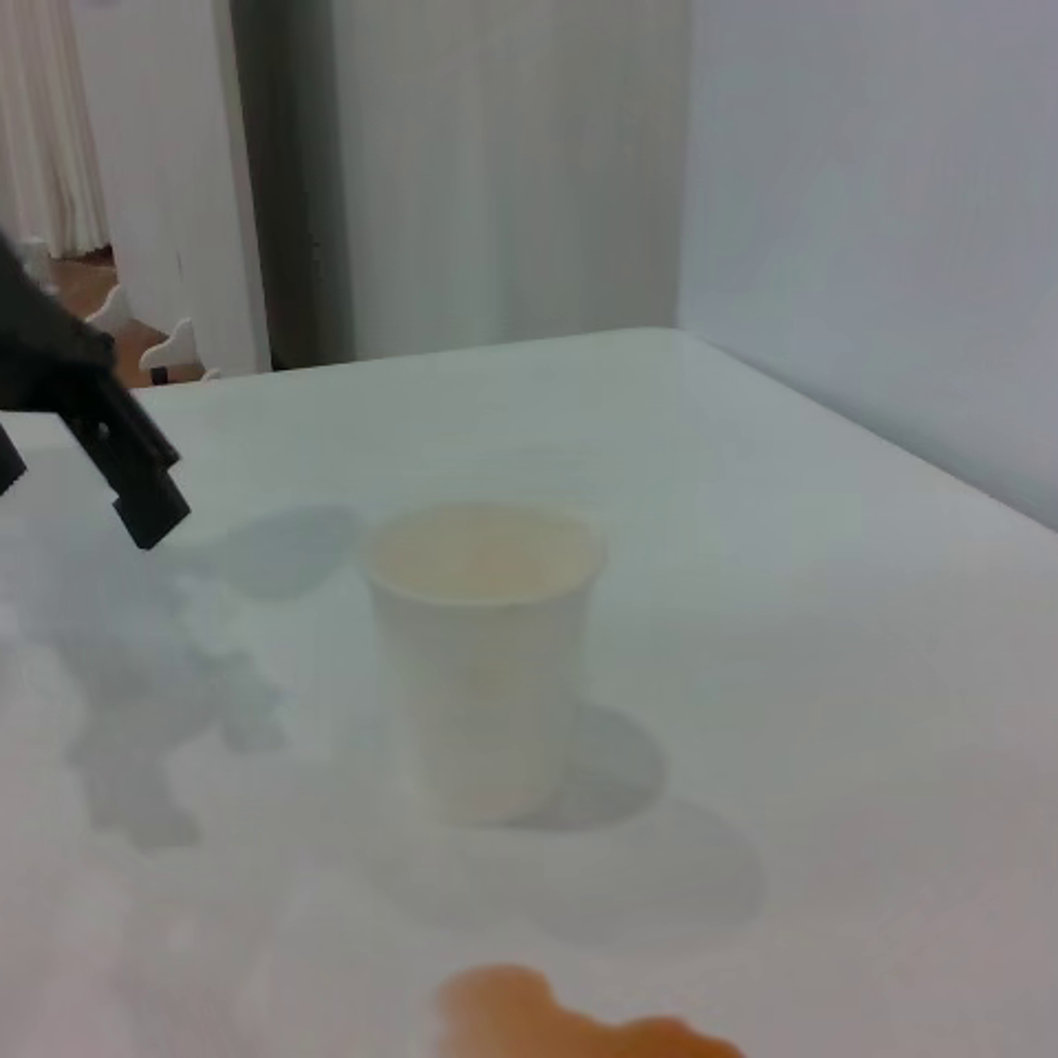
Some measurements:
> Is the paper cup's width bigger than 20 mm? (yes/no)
yes
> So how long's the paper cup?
97 mm
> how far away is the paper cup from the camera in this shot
375 mm
